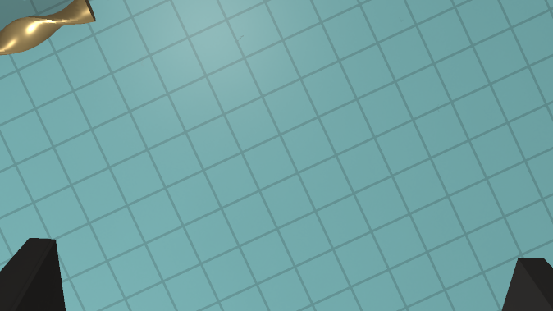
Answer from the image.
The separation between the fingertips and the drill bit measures 13.2 cm.
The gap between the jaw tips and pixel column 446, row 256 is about 10.0 cm.
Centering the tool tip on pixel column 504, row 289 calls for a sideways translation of 8.8 cm right.
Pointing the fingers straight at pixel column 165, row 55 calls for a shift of 4.3 cm left and 2.9 cm up.
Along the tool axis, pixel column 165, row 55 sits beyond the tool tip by 9.1 cm.
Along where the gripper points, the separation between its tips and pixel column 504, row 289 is 5.7 cm.
